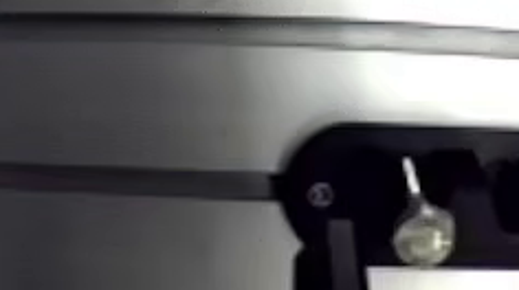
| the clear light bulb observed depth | 223 mm |
